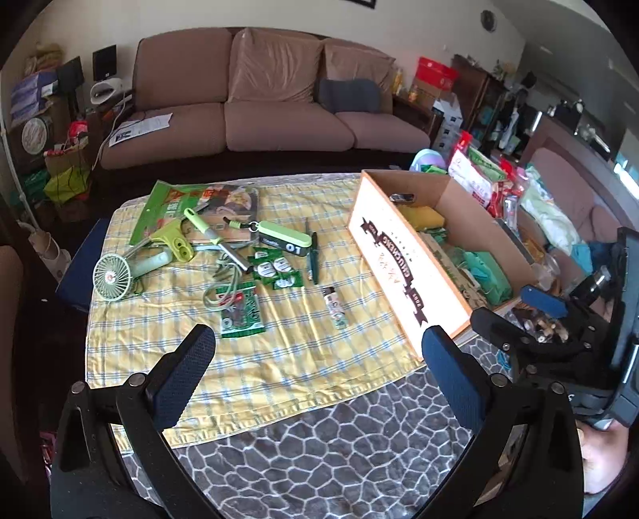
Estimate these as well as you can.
**Question:** What distance is the flat green snack bag @ (242,315) from the camera at (cm)?
**Answer:** 36.3

**Question:** How much distance lies between point (437,86) and the yellow checked cloth @ (280,359), point to point (cm)?
**Answer:** 235.5

**Question:** Can you see the little green hand fan? (yes/no)
**Answer:** yes

**Question:** At what distance from the camera does point (248,461) appear (cm)?
**Answer:** 22.5

